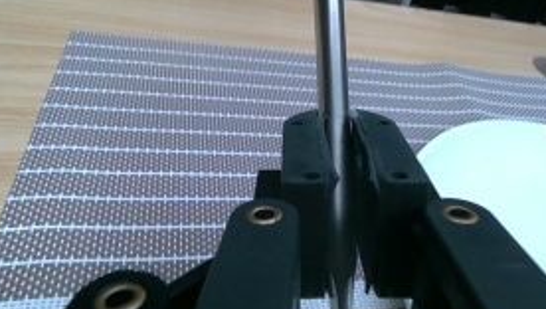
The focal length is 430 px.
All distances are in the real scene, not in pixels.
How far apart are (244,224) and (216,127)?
13.4 cm

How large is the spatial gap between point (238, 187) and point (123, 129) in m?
0.06

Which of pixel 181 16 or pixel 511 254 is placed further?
pixel 181 16

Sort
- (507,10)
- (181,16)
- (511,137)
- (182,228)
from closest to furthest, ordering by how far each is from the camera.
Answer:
(182,228)
(511,137)
(181,16)
(507,10)

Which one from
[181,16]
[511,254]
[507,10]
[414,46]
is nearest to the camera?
[511,254]

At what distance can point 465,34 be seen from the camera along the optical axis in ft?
1.10

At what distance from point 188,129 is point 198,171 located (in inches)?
1.00

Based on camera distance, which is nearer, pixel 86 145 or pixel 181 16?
pixel 86 145

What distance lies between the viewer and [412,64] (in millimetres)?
281

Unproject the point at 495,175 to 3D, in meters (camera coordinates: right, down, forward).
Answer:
(0.106, 0.010, 0.201)

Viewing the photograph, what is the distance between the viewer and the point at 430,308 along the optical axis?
72 millimetres

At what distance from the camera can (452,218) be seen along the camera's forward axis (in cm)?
7.0

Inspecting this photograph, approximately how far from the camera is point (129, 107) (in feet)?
0.65

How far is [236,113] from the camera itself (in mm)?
209

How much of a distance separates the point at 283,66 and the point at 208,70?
45mm

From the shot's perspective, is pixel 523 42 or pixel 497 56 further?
pixel 523 42

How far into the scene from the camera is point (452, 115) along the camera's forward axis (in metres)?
0.25

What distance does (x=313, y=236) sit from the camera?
7.9cm

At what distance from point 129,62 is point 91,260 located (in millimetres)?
114

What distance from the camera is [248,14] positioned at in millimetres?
285

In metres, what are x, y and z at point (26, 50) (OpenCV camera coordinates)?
(-0.121, -0.051, 0.213)

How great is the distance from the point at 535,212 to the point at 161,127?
0.17 meters

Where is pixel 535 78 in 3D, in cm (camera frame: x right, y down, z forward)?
(19.4, -5.6, 30.4)
